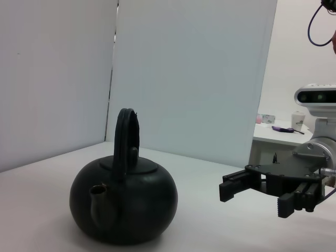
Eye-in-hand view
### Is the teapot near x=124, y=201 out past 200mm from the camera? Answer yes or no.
Yes

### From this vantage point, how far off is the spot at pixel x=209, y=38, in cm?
I'd estimate 79.4cm.

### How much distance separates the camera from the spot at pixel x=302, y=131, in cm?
Roughly 212.9cm from the viewpoint.

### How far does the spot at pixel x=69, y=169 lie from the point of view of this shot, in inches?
Depth: 25.3in.

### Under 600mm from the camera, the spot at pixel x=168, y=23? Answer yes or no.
No

